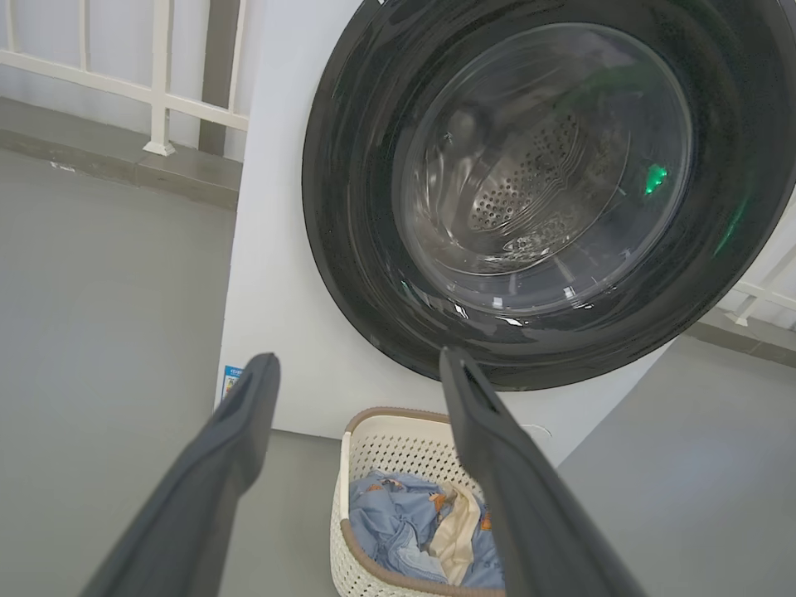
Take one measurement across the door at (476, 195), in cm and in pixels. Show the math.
Physical span ~ 45.8 cm
Edge pixels: (303, 195), (788, 195)
Span in the image = 788 - 303 = 485 px
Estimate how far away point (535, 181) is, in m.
0.450
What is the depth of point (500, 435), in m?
0.082
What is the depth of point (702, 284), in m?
0.434
